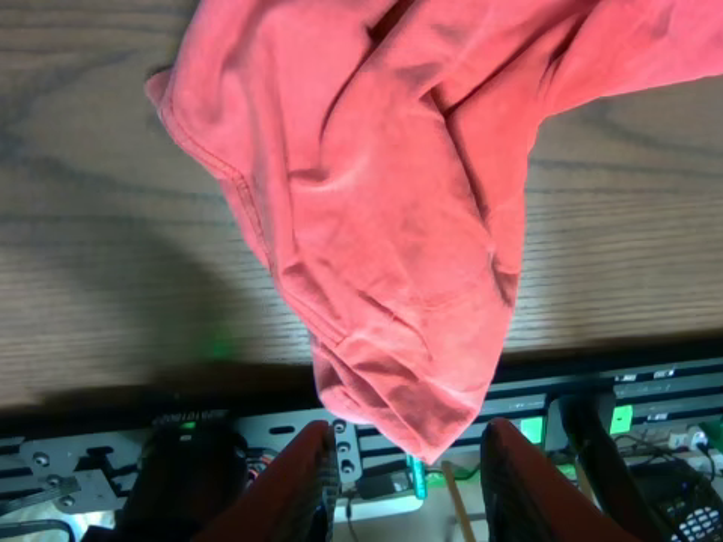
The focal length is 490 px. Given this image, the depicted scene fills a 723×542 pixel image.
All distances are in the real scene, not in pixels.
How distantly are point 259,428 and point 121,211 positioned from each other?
14.8 centimetres

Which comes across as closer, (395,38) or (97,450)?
(395,38)

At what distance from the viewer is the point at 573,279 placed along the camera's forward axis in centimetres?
29.2

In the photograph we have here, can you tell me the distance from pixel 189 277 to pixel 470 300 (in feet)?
0.525

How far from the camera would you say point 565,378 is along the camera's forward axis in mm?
305

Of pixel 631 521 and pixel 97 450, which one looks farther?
pixel 97 450

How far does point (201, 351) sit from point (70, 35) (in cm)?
17.9

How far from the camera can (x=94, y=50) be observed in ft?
0.765

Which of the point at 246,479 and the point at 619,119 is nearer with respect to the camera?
the point at 619,119

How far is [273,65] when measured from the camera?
22.4cm

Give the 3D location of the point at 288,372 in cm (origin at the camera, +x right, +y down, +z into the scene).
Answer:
(-4.6, 6.6, 32.3)

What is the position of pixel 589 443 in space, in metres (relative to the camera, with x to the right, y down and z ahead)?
(0.140, 0.106, 0.286)

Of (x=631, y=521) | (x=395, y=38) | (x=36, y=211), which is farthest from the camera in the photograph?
(x=36, y=211)

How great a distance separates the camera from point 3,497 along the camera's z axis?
344 mm

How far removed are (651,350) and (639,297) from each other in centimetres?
4.5

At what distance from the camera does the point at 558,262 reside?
28.6 centimetres

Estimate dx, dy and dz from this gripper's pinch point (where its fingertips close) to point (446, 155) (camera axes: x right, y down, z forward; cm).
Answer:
(3.3, -8.9, 13.9)

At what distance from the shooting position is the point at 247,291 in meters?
0.295

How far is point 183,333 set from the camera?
0.308m

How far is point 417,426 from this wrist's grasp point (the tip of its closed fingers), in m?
0.196

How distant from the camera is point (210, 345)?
0.313m

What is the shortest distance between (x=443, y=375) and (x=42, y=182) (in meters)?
0.233

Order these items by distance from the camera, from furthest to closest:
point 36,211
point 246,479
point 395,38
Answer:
point 246,479 → point 36,211 → point 395,38

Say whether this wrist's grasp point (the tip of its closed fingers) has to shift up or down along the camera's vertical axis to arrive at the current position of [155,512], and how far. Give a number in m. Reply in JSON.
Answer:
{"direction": "down", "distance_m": 0.099}

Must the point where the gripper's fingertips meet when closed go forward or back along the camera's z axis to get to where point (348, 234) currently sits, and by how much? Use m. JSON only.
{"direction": "forward", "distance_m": 0.156}

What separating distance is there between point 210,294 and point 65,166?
0.096 meters

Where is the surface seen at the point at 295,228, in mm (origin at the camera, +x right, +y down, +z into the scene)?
(-32, -22, 251)
